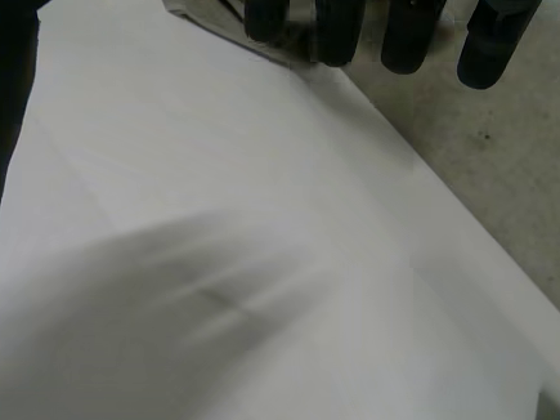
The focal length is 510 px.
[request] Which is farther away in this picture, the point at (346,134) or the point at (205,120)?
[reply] The point at (346,134).
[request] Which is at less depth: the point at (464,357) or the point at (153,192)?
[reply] The point at (153,192).
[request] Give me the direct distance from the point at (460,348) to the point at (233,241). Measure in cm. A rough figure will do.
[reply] 21 cm.
